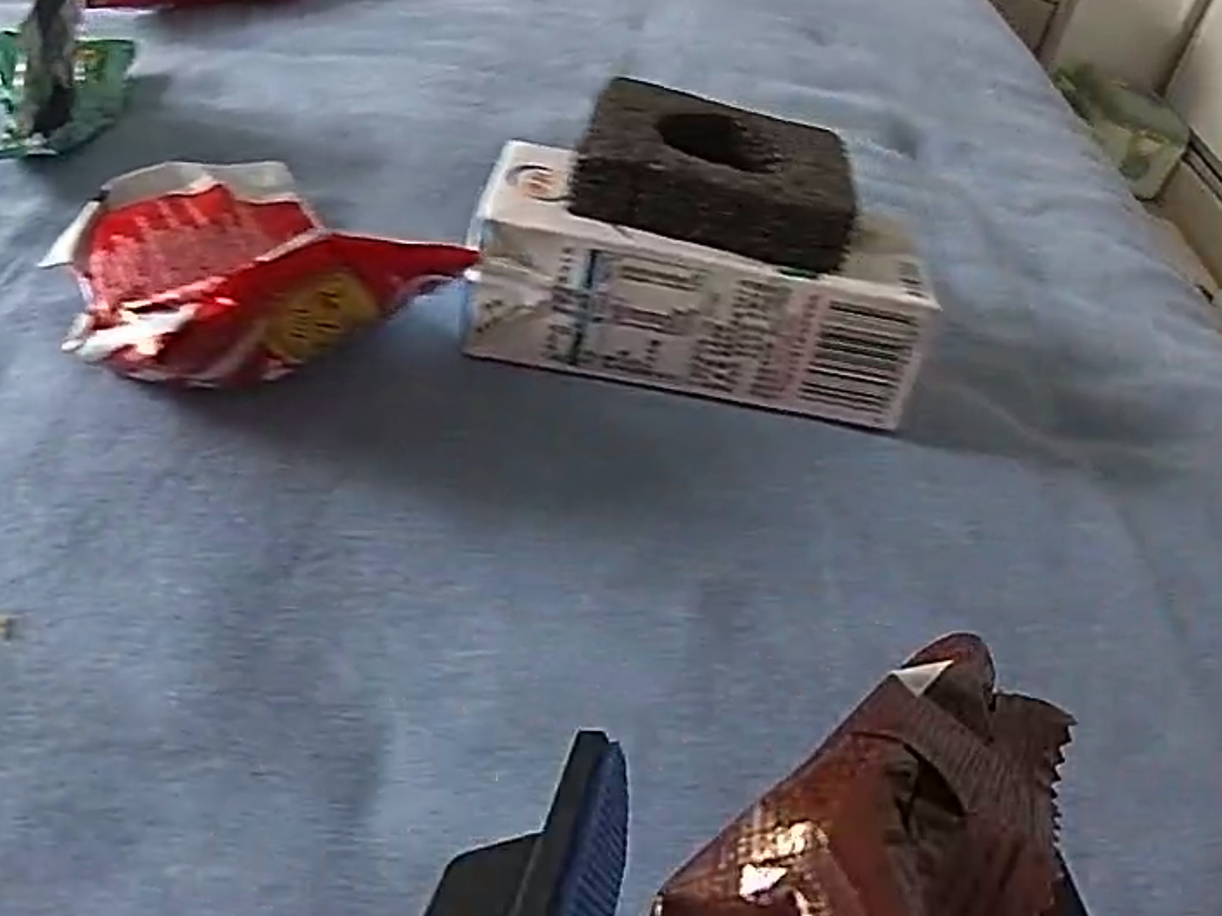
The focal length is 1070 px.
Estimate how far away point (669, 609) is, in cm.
20.6
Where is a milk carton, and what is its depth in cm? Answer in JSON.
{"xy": [697, 322], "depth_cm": 24.4}
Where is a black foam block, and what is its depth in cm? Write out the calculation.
Pixel: (723, 175)
Edge pixels: (579, 140), (858, 214)
Size in the image = √((858 − 579)² + (214 − 140)²) = 289 px
Actual size ≈ 6.6 cm
Distance from the camera = focal length × actual size ÷ size in the image = 1070 × 6.6 ÷ 289 = 24.4 cm
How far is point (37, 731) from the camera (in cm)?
14.5
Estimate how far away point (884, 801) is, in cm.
8.6
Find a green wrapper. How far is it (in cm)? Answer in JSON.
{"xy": [97, 87], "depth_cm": 28.2}
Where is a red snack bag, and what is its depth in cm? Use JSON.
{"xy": [213, 287], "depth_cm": 17.4}
